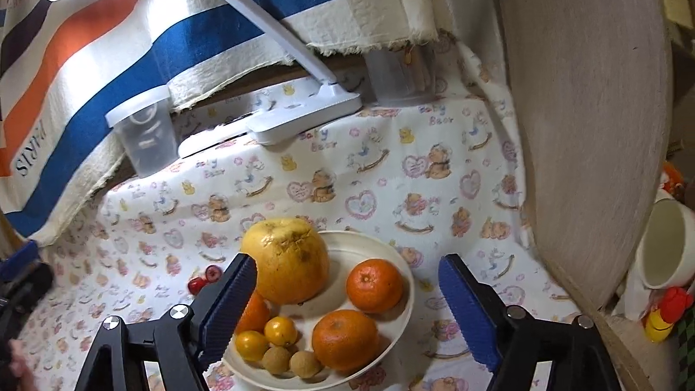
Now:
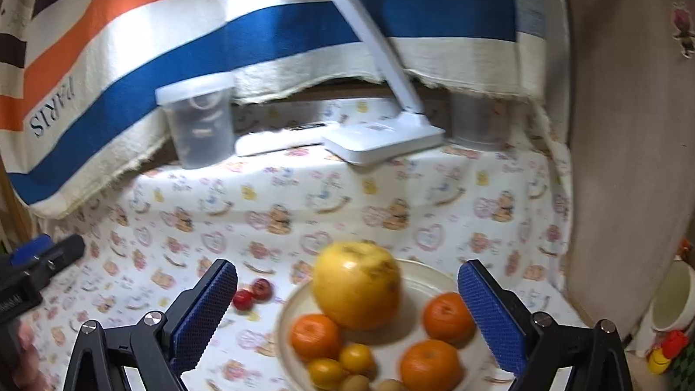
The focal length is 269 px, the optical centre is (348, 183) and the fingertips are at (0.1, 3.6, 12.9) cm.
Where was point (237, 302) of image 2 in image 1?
[191, 288]
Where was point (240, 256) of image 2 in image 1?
[196, 248]
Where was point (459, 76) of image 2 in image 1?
[345, 36]
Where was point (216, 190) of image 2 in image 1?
[164, 191]
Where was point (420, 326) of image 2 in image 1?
[347, 297]
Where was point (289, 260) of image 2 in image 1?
[235, 245]
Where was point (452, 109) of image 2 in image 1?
[368, 72]
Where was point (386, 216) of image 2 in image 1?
[311, 189]
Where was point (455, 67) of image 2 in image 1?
[340, 28]
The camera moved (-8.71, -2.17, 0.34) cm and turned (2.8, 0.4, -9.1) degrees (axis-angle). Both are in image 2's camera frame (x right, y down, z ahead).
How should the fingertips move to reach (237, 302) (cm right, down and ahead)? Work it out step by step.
Same point in image 1: (191, 288)
Lens distortion: too large to triangulate
Estimated depth ~ 25.8 cm
Right of the camera ~ -12.2 cm
Down from the camera ~ 13.1 cm
From the fingertips = (right, down, depth) - fingertips = (-12.2, 13.1, 25.8) - (0.1, 3.6, 12.9) = (-12.3, 9.5, 12.9) cm
Between the fingers? no
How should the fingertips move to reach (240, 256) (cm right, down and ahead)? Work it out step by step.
Same point in image 1: (196, 248)
Lens distortion: too large to triangulate
Estimated depth ~ 30.8 cm
Right of the camera ~ -13.5 cm
Down from the camera ~ 9.2 cm
From the fingertips = (right, down, depth) - fingertips = (-13.5, 9.2, 30.8) - (0.1, 3.6, 12.9) = (-13.6, 5.6, 17.9) cm
Between the fingers? no
